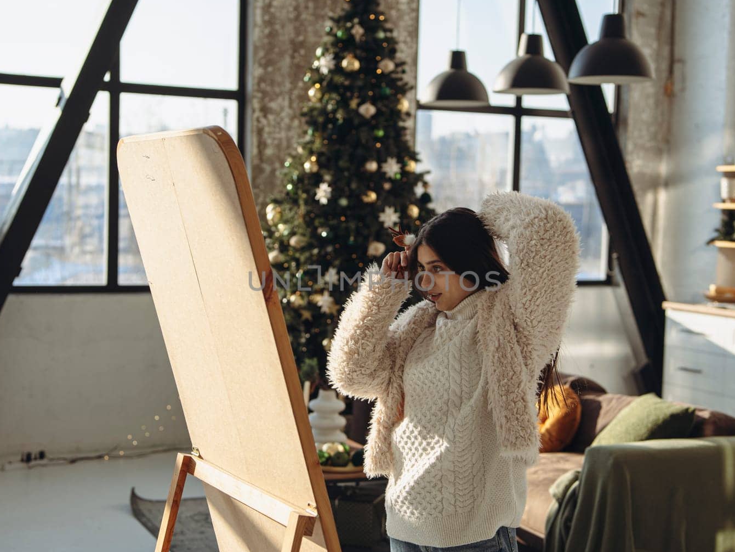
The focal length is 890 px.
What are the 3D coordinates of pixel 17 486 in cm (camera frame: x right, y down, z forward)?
(-197, 118, 502)

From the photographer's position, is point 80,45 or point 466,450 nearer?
point 466,450

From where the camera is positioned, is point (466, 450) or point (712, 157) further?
point (712, 157)

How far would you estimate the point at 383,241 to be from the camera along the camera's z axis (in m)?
5.30

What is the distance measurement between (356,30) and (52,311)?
264 cm

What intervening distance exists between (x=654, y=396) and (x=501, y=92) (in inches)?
66.2

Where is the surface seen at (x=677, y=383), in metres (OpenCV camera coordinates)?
(2.26, 0.78, 6.48)

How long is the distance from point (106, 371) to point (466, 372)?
14.9 ft

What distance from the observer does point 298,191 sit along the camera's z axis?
5.37m

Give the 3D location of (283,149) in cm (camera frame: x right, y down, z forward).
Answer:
(-58, -88, 619)

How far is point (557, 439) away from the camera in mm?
4473

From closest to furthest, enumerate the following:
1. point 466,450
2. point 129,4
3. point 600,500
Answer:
point 466,450 < point 600,500 < point 129,4

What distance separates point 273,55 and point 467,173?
184 centimetres

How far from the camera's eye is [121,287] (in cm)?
599

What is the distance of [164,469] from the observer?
551 centimetres

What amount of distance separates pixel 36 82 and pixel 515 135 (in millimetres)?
3644

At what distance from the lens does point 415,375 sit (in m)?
1.88

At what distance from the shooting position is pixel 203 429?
2109mm

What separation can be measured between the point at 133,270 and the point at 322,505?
4.70 meters

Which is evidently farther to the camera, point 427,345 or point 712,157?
point 712,157

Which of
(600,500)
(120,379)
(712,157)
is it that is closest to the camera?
(600,500)

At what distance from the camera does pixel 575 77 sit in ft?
14.2

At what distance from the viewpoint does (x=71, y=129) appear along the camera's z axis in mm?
4793
